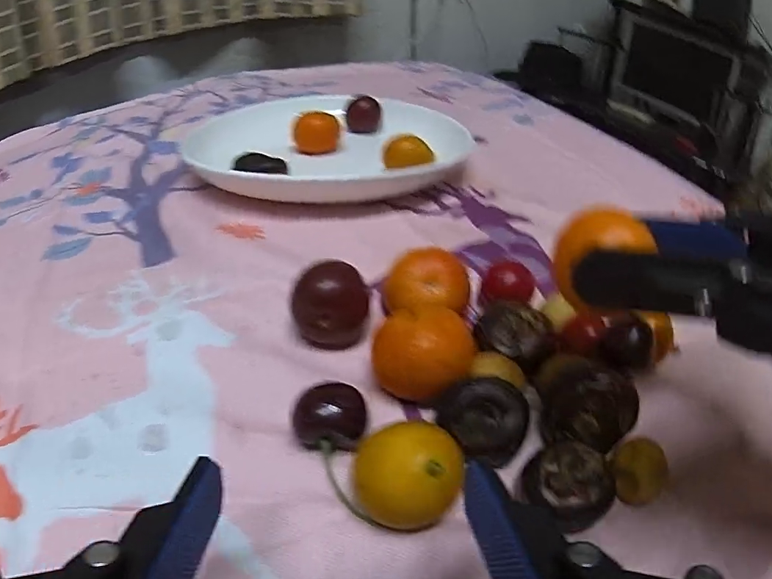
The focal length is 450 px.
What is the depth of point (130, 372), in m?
0.20
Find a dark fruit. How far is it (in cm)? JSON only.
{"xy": [329, 298], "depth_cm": 20.0}
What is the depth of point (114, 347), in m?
0.22
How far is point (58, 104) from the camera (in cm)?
81.0
